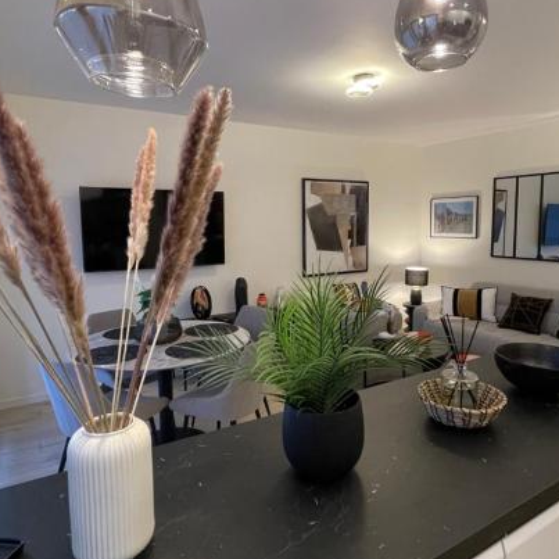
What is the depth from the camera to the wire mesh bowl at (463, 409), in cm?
121.8
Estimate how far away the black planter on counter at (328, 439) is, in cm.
90.0
